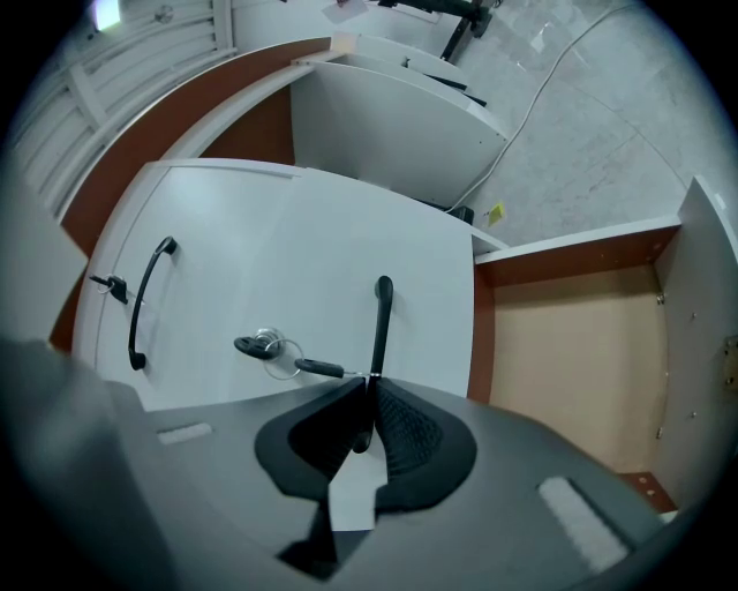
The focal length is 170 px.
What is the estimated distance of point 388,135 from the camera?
467mm

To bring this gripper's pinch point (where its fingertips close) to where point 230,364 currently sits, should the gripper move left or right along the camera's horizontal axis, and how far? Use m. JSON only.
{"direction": "left", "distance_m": 0.092}

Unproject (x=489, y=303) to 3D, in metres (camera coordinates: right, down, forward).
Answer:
(0.189, 0.014, 0.247)

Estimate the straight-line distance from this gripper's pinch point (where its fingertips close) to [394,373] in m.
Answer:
0.032

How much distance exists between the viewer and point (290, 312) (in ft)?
0.383

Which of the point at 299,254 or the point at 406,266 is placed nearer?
the point at 299,254

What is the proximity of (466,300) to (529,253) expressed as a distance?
0.103 m

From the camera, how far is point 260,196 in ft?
0.426

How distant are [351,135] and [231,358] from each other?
715mm

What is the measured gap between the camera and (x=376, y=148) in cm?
52.1

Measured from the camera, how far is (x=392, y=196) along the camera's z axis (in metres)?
0.162

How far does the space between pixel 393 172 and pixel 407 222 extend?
2.032 ft

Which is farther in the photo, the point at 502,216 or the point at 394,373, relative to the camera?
the point at 502,216

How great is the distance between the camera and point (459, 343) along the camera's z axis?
5.73 inches

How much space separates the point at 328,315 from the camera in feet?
0.403

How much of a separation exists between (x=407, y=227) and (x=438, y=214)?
0.048 meters

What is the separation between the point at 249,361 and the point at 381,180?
2.566ft

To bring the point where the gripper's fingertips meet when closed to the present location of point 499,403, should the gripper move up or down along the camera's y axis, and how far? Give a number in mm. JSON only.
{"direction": "down", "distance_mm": 119}

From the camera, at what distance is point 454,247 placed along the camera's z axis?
168mm

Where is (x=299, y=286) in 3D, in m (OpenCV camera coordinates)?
(-0.053, -0.005, 0.122)

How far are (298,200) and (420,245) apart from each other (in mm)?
119

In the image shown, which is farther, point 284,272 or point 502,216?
point 502,216

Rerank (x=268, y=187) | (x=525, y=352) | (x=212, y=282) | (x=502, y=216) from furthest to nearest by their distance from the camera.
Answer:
(x=502, y=216) > (x=525, y=352) > (x=268, y=187) > (x=212, y=282)

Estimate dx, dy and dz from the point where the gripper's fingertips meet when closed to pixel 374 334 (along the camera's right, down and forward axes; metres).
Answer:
(0.009, -0.023, 0.021)

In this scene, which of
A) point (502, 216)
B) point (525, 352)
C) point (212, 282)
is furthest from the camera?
point (502, 216)

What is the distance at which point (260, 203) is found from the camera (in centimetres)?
12.9

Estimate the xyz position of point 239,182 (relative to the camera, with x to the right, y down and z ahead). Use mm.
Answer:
(-128, -108, 127)
